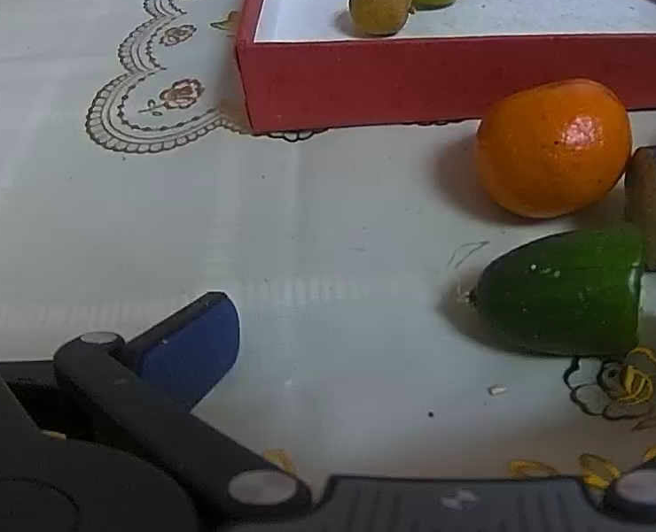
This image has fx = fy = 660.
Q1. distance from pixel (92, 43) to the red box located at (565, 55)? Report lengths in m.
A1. approx. 0.223 meters

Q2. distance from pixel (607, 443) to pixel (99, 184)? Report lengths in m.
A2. approx. 0.175 meters

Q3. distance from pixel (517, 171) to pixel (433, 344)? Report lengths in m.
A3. approx. 0.050 meters

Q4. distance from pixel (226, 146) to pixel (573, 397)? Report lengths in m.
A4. approx. 0.143 meters

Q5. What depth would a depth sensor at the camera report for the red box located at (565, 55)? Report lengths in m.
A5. approx. 0.197 meters

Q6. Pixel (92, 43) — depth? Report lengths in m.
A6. approx. 0.298 meters

